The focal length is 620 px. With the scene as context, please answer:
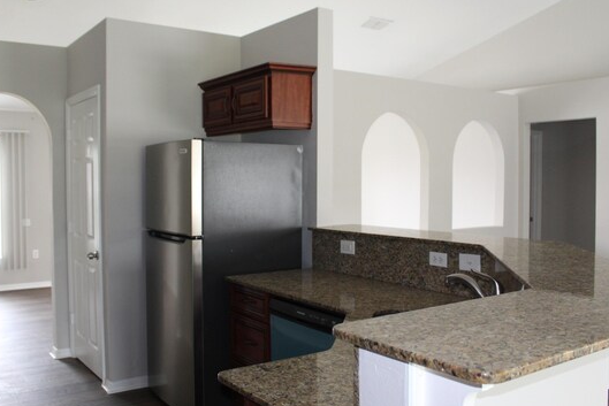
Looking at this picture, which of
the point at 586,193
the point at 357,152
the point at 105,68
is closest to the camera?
the point at 105,68

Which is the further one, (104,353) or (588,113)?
(588,113)

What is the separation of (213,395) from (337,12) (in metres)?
4.44

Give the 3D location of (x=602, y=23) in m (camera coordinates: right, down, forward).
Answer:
(3.18, -1.92, 6.63)

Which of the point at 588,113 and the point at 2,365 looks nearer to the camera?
the point at 2,365

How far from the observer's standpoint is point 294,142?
3.97 m

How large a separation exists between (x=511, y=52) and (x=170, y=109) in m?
4.93

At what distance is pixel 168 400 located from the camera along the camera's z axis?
12.4ft

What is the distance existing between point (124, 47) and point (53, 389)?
2.34 m

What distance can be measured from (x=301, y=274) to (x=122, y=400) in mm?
1436

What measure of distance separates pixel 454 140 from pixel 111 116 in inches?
153

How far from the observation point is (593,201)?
797cm

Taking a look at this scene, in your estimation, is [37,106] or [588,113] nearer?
[37,106]

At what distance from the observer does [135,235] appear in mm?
4122

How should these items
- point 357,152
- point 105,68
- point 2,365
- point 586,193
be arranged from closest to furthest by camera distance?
point 105,68, point 2,365, point 357,152, point 586,193

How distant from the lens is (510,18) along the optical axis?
7367 millimetres

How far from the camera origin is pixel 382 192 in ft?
26.0

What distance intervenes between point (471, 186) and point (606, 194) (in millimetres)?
1601

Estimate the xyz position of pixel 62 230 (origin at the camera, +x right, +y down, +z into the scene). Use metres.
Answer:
(-1.94, 0.22, 4.91)

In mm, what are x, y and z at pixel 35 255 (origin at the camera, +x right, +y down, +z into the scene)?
(-3596, 707, 8171)

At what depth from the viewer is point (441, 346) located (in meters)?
1.02

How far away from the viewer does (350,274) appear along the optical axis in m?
3.58

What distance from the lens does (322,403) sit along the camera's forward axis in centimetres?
146
